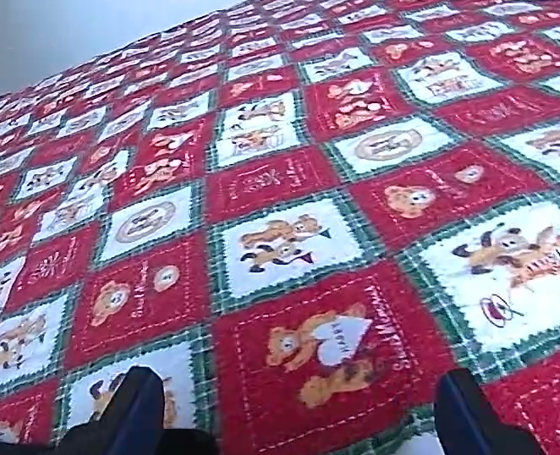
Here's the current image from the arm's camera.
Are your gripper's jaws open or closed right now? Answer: They are open.
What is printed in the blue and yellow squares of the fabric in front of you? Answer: The squares are actually red and white, and many of them show teddy bears.
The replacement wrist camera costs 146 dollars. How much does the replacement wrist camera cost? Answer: The replacement wrist camera costs 146 dollars.
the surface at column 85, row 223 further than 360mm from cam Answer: yes
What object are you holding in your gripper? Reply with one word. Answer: Nothing
